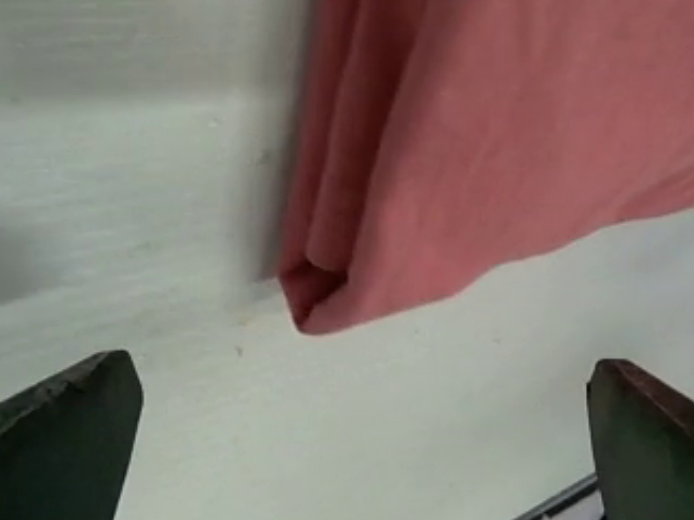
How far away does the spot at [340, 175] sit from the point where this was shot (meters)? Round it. 0.17 m
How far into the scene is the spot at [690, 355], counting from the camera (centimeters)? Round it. 47 cm
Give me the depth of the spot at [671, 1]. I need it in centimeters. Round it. 18 cm
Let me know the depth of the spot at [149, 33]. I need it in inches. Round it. 6 in
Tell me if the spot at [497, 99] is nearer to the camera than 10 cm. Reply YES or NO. NO
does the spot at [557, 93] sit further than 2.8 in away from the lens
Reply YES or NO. YES
